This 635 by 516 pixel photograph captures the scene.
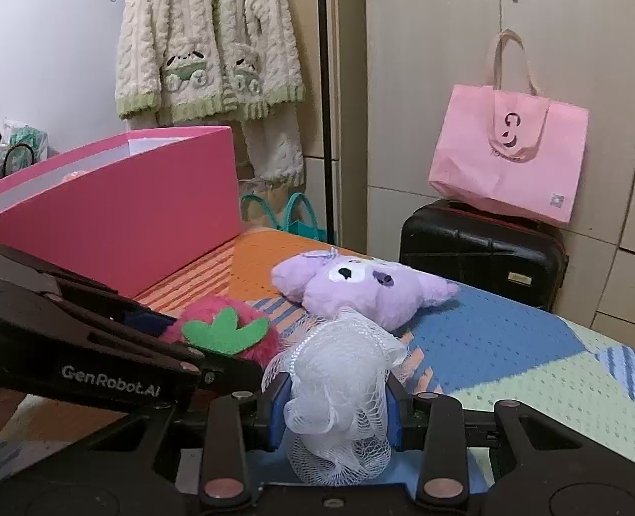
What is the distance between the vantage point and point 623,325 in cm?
72.4

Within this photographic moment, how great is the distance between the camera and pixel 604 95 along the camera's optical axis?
1.902 feet

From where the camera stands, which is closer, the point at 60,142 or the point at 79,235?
the point at 79,235

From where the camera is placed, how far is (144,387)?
0.10 m

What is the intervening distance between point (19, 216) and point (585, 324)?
111.5 centimetres

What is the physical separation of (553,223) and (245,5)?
1.01 metres

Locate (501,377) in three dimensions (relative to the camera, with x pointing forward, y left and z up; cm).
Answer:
(18.8, -10.7, -6.7)

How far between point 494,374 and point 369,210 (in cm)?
91.8

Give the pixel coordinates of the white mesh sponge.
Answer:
(339, 400)

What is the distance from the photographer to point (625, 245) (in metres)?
0.67

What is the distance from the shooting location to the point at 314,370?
0.13m

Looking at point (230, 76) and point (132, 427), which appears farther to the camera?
point (230, 76)

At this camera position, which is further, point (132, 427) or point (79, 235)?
point (79, 235)

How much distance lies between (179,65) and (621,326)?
4.472 feet

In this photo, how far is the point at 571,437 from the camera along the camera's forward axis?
5.9 centimetres

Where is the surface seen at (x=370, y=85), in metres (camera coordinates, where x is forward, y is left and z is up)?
(0.919, -0.136, 0.468)

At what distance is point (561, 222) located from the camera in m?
0.61

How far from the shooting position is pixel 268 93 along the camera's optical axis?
41.02 inches
